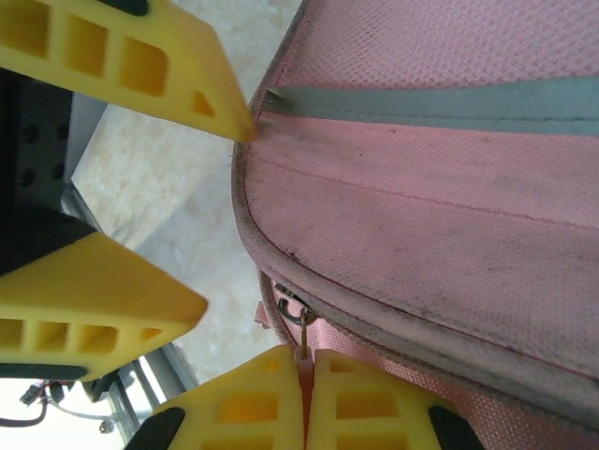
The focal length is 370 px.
Input: Which has the lower depth value, the spot at (189, 220) or the spot at (68, 178)?
Output: The spot at (189, 220)
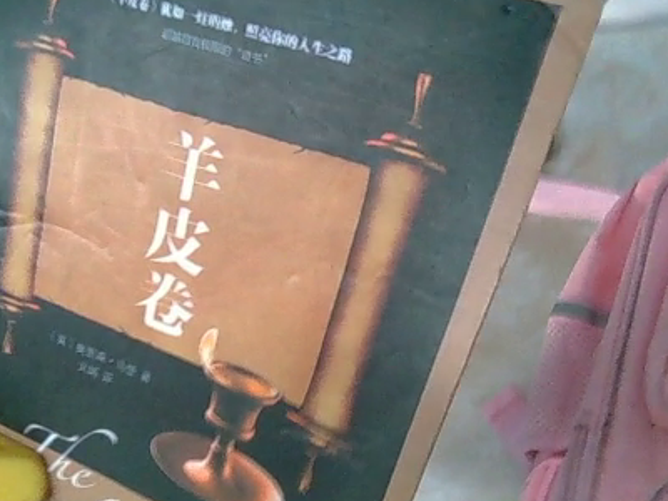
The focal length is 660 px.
Input: Which has the lower depth value, the spot at (662, 430) or the spot at (303, 364)?
Output: The spot at (303, 364)
